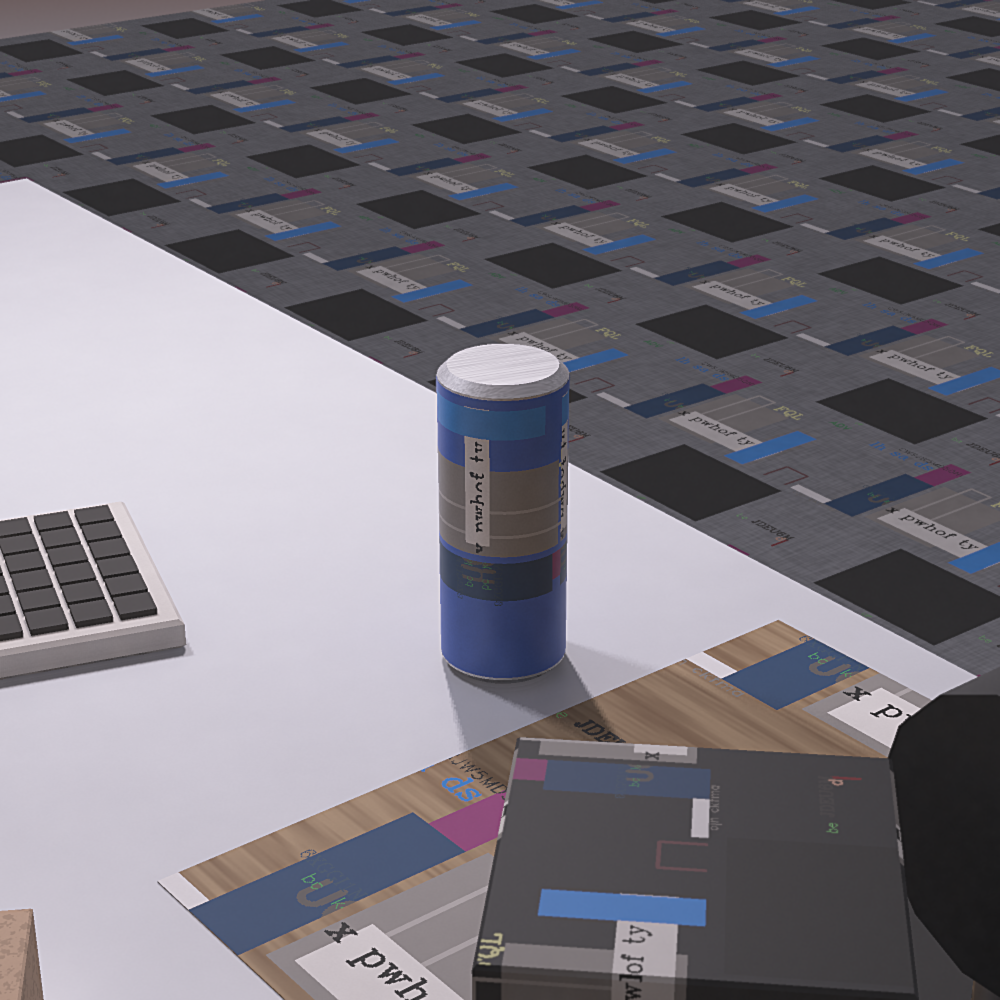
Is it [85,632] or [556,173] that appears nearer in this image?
[85,632]

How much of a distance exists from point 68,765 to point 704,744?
249mm

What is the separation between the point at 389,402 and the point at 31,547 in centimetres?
26.1

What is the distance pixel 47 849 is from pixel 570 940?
0.436 metres

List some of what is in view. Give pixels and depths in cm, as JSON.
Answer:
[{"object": "can", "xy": [503, 511], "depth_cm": 82.1}]

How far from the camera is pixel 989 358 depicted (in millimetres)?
3073

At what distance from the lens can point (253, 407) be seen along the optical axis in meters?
1.130

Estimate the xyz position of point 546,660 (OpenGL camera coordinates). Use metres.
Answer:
(0.019, -0.067, -0.858)

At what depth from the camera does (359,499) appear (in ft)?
3.356

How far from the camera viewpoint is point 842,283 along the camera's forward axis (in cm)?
337.8

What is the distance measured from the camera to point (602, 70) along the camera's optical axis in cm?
470.5

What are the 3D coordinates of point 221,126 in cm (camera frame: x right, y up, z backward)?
(-57.7, 77.4, -427.2)

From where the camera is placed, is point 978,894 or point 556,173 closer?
point 978,894

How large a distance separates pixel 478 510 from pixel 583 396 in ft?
6.982

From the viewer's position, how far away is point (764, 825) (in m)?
0.389

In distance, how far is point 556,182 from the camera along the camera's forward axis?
390.2cm

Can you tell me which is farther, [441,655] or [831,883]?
[441,655]

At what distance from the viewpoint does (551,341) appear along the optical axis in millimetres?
3141
